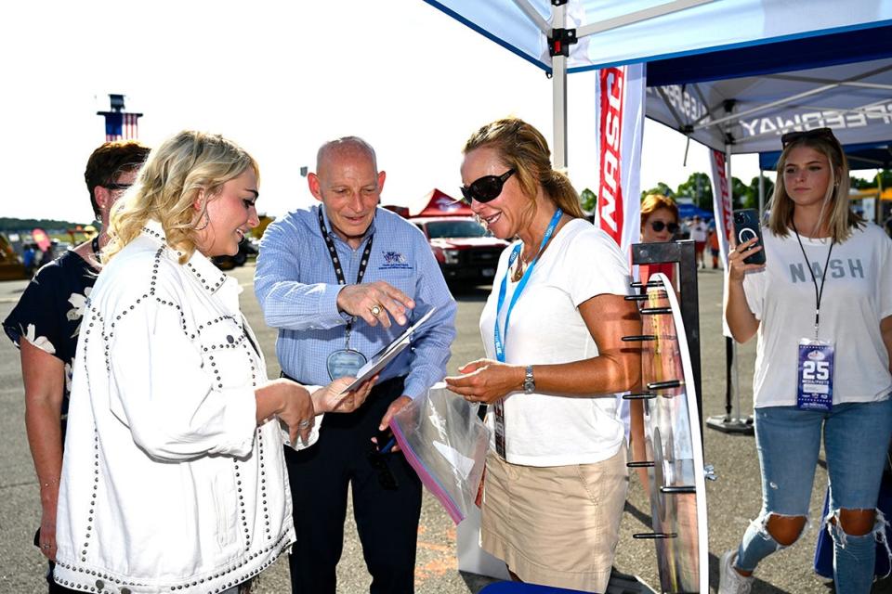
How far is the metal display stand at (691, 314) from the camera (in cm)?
120.2
